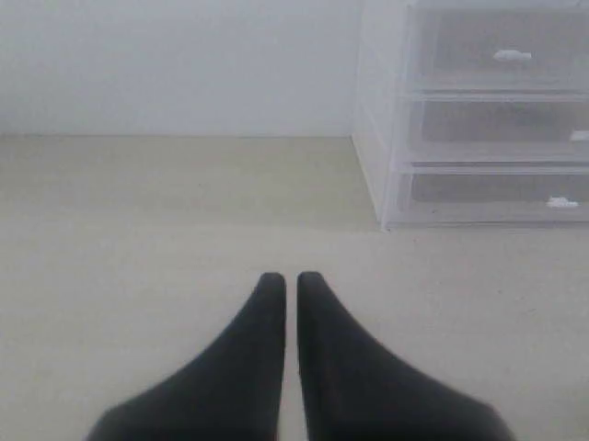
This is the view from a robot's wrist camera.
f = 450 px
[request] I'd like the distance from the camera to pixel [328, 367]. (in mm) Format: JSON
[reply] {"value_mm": 70}
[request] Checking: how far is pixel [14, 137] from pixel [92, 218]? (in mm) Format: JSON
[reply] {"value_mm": 290}
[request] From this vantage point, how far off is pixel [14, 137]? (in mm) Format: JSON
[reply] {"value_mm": 676}
